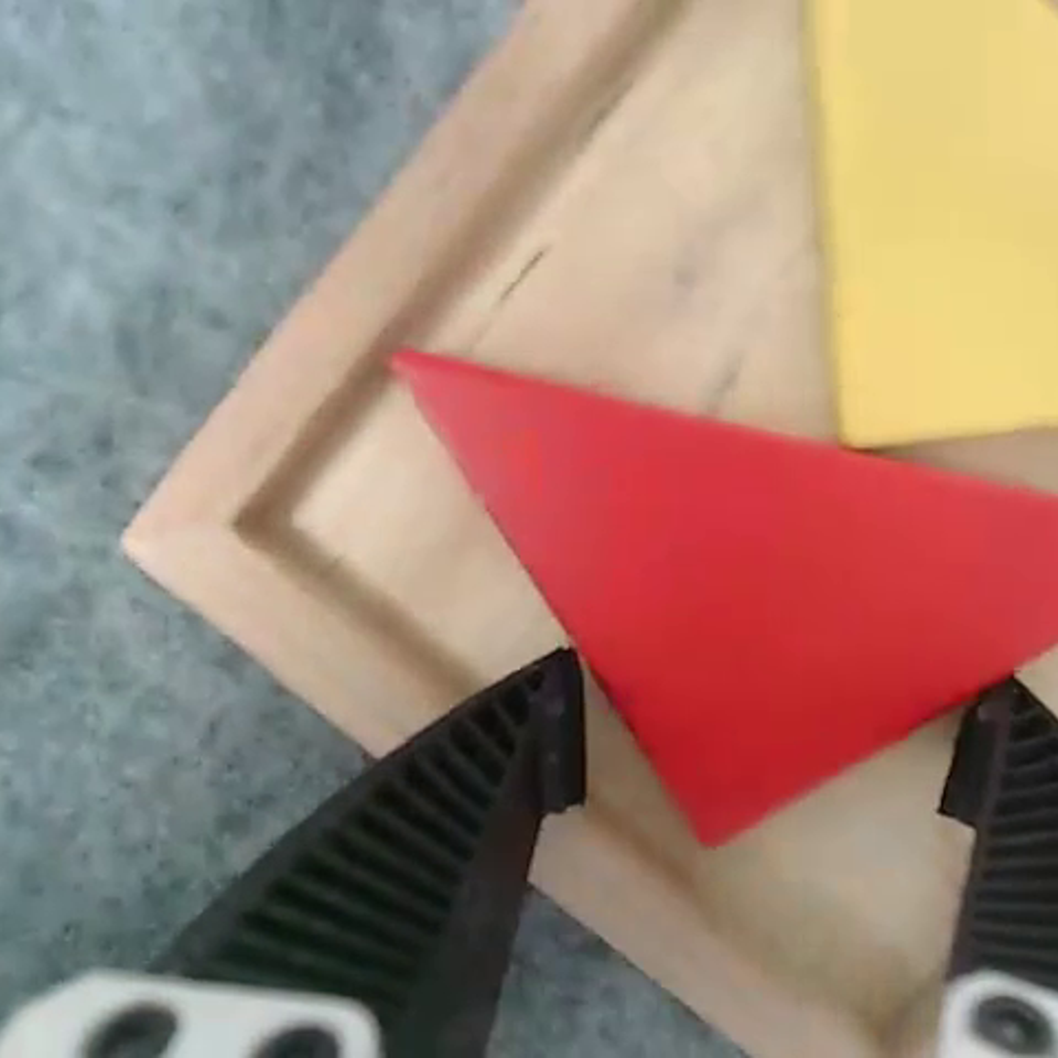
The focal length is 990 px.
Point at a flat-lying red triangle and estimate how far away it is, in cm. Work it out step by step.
Location: (774, 600)
Edges: (714, 842), (805, 442)
Span in the image = √((805 − 714)² + (842 − 442)²) = 410 px
Physical span ≈ 4.9 cm
Depth = focal length × physical span / span in the image = 990 × 4.9 / 410 = 11.8 cm
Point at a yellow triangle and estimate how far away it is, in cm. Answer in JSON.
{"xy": [1050, 258], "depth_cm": 11.0}
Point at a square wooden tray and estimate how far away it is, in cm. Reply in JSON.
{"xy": [598, 221], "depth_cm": 11.9}
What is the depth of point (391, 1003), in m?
0.077
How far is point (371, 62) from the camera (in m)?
0.119
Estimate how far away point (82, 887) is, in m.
0.128
